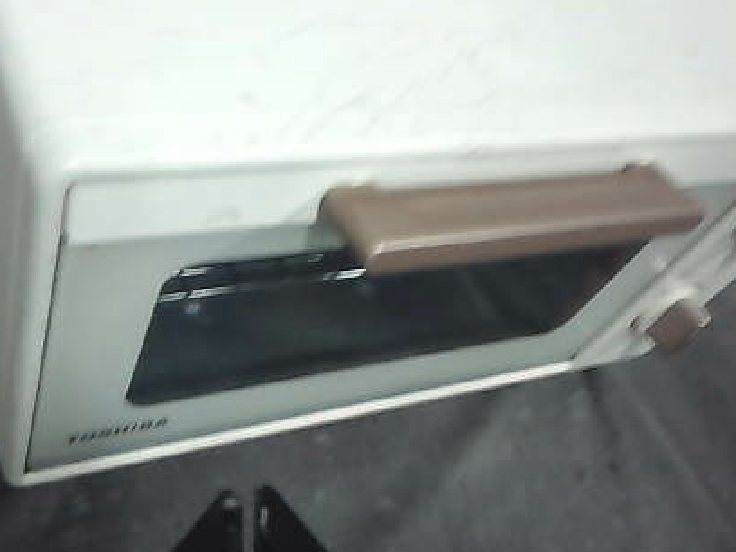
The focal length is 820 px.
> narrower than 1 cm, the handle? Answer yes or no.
No
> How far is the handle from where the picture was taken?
22.5 cm
